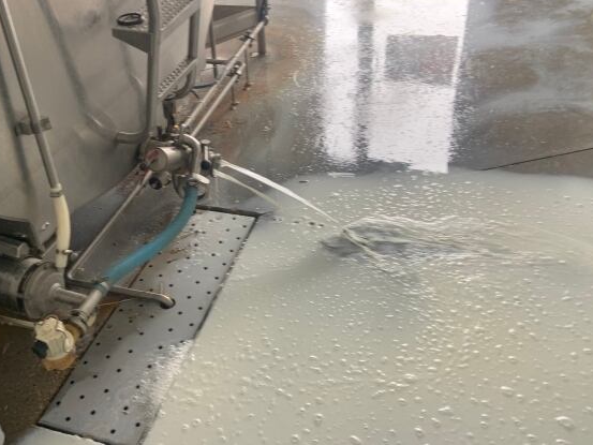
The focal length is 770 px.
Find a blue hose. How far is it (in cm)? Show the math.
Location: (156, 241)
Endpoints: (107, 284), (197, 194)
Apparent span = sqrt((197 - 107)^2 + (284 - 194)^2) = 127 px
Physical span ≈ 51.3 cm
Depth = focal length * physical span / apparent span = 770 * 51.3 / 127 = 311.0 cm
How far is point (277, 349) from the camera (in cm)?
292.8
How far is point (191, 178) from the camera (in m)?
3.354
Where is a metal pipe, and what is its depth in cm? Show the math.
Location: (107, 226)
Endpoints: (67, 280), (151, 171)
Apparent span = sqrt((151 - 67)^2 + (280 - 171)^2) = 138 px
Physical span ≈ 55.1 cm
Depth = focal length * physical span / apparent span = 770 * 55.1 / 138 = 307.4 cm
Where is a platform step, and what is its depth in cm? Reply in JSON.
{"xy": [169, 18], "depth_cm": 316.4}
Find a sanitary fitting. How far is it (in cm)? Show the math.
Location: (55, 343)
Endpoints: (45, 319), (64, 369)
Apparent span = sqrt((64 - 45)^2 + (369 - 319)^2) = 53 px
Physical span ≈ 18.4 cm
Depth = focal length * physical span / apparent span = 770 * 18.4 / 53 = 267.3 cm
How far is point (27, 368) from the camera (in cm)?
298.4
